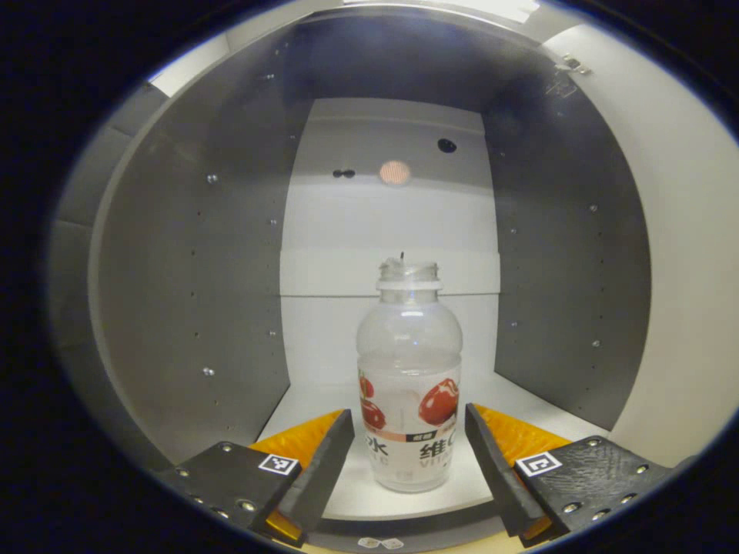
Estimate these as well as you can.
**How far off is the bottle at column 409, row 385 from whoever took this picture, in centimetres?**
13.2 cm.

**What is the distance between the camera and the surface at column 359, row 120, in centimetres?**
40.9 cm.

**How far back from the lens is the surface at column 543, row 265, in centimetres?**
28.2 cm.

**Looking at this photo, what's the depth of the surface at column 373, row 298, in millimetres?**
403 mm.

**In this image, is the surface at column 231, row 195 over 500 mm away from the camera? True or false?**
False.

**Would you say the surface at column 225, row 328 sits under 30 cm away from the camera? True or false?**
True.

